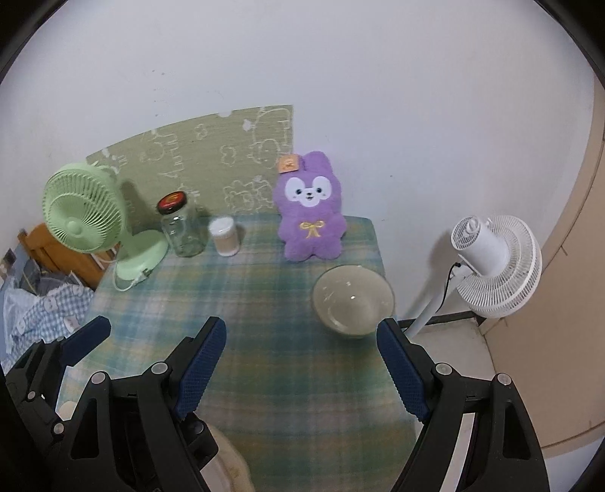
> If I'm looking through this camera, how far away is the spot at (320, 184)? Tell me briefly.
It's about 434 mm away.
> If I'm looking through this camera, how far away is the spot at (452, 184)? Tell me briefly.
It's about 495 mm away.
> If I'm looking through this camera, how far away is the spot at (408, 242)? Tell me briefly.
It's about 650 mm away.
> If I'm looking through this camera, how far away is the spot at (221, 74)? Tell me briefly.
It's about 326 mm away.
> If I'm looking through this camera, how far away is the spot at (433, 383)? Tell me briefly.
It's about 67 mm away.
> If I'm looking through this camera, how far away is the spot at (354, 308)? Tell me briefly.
It's about 377 mm away.
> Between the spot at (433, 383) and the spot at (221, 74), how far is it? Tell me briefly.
It comes to 520 mm.
